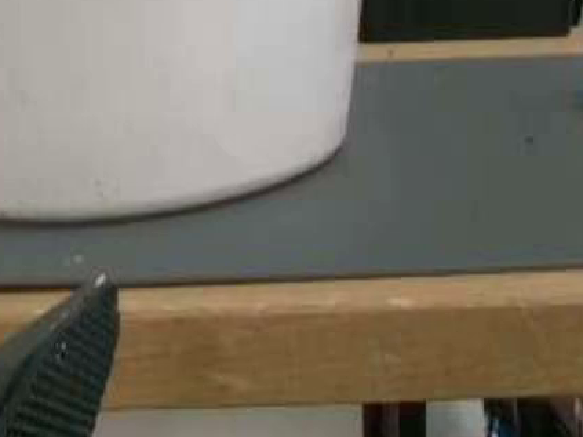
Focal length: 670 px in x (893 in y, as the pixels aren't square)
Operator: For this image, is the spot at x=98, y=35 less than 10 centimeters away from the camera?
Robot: no
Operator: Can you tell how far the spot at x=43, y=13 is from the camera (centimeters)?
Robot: 19.9
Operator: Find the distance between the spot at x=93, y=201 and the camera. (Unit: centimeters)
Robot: 22.0
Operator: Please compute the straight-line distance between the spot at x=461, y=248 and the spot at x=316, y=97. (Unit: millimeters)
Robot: 81
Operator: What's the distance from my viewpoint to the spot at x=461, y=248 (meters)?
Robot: 0.194
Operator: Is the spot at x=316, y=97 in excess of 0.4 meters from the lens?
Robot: no
